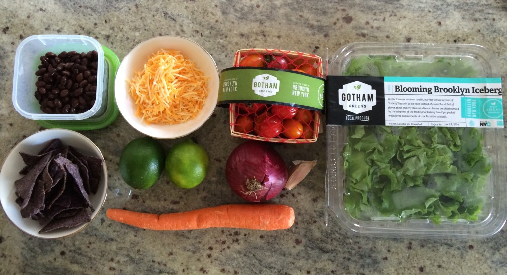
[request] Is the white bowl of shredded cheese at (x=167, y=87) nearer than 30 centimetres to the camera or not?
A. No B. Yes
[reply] A
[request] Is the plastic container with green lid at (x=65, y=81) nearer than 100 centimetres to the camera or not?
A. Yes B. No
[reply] A
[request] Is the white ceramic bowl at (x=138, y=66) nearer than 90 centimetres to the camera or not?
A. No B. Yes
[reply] B
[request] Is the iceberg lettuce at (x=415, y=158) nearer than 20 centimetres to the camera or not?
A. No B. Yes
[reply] A
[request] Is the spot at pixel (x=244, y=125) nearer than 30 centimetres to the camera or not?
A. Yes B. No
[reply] B
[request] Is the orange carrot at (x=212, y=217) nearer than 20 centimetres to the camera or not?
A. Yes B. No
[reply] B
